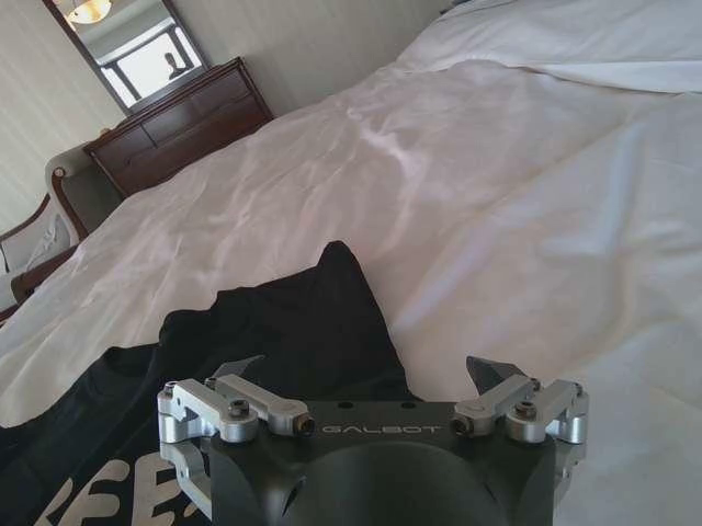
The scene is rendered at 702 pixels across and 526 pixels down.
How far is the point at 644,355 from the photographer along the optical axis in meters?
0.217

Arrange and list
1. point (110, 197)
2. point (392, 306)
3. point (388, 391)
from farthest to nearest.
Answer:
point (110, 197), point (392, 306), point (388, 391)

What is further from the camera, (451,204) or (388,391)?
(451,204)

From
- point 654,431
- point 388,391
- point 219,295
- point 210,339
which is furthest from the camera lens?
point 219,295

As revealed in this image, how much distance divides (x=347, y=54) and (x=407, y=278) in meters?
3.179

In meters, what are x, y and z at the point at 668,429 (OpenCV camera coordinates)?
(0.142, 0.072, 0.188)

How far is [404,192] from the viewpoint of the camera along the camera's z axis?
0.496m

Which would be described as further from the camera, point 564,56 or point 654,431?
point 564,56

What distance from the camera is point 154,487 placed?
10.77 inches

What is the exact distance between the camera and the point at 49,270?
4.994 feet

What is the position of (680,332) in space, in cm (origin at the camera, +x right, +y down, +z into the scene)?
(16.9, 3.3, 21.6)

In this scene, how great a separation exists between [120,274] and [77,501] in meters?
0.541

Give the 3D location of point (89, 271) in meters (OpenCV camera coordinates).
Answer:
(-0.532, 0.009, 0.883)

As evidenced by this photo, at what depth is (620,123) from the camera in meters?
0.390

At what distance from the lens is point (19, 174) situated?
10.143 ft

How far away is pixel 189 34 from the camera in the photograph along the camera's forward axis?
2893mm

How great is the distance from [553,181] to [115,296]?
605 mm

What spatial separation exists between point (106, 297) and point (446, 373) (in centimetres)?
58.9

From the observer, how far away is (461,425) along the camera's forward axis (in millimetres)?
121

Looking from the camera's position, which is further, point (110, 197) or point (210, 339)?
point (110, 197)

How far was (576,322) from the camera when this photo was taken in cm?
24.8

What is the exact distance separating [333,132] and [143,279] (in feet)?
1.685

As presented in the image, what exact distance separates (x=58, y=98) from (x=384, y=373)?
11.673 ft
